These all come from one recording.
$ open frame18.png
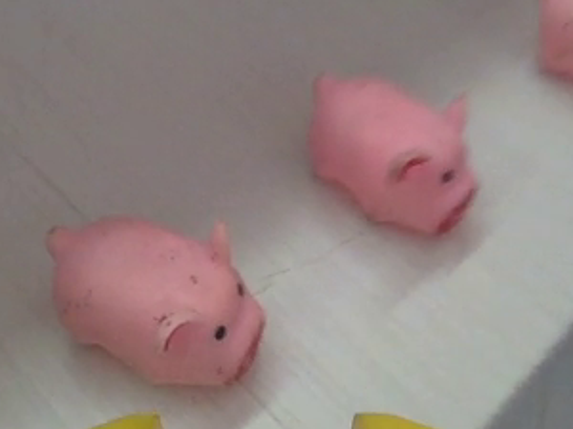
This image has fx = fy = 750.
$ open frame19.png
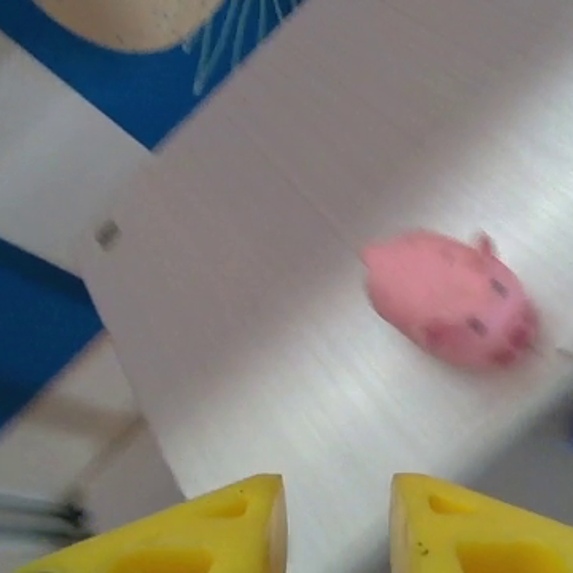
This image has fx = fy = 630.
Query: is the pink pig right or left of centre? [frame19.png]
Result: right
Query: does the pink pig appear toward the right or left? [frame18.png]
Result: left
